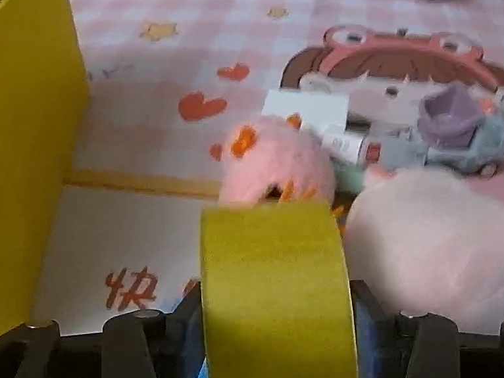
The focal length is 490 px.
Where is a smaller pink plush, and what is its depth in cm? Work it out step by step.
Pixel: (276, 161)
Edge pixels: (220, 160), (331, 160)
Size in the image = 331 - 220 = 111 px
True size: about 5.3 cm
Depth = focal length * true size / size in the image = 490 * 5.3 / 111 = 23.4 cm
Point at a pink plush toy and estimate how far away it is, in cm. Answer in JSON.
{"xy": [446, 246], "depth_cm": 15.5}
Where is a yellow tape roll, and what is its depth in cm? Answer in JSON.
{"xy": [278, 311], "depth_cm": 12.7}
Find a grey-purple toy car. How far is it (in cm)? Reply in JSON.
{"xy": [460, 134], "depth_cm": 26.7}
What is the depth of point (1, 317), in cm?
18.3
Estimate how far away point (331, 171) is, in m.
0.232
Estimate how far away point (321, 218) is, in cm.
15.3
